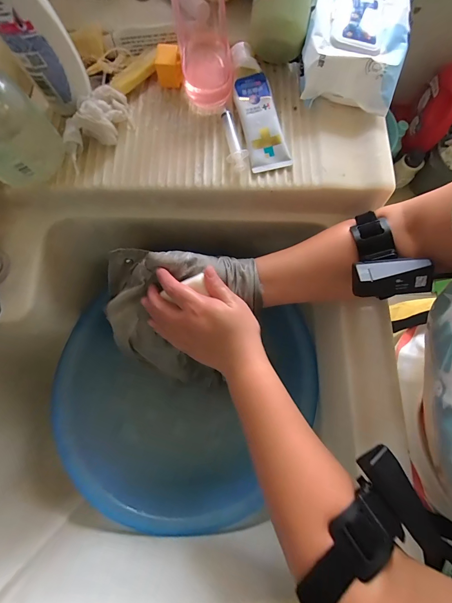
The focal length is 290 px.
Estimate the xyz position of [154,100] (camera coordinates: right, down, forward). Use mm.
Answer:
(-89, -257, 353)

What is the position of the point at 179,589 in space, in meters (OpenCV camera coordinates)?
(-0.045, 0.294, 0.335)

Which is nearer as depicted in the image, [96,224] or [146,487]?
[96,224]

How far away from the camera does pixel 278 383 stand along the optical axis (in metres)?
0.291

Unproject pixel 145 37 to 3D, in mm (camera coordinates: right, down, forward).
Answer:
(-102, -340, 351)

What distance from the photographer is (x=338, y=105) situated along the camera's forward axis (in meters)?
0.334

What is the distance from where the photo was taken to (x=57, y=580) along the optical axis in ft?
1.149

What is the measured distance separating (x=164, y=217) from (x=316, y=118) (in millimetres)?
231

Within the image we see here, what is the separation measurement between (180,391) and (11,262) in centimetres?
31.2

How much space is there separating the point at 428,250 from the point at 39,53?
0.428m

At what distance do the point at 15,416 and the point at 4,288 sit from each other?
8.21 inches

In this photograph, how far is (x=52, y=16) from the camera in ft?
0.845

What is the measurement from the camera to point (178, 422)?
0.507 metres

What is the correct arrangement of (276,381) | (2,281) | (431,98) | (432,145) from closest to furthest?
(276,381), (2,281), (431,98), (432,145)

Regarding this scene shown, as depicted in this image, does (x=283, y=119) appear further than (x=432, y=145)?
No

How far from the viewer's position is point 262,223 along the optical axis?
1.265 ft

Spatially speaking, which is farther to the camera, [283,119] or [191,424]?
[191,424]

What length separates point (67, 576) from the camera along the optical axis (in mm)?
354

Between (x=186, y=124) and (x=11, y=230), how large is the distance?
0.804 ft

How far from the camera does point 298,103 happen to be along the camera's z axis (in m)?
0.338

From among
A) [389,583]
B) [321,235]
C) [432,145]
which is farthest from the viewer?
[432,145]

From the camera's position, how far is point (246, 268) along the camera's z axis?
339 millimetres

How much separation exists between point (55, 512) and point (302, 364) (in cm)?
39.1
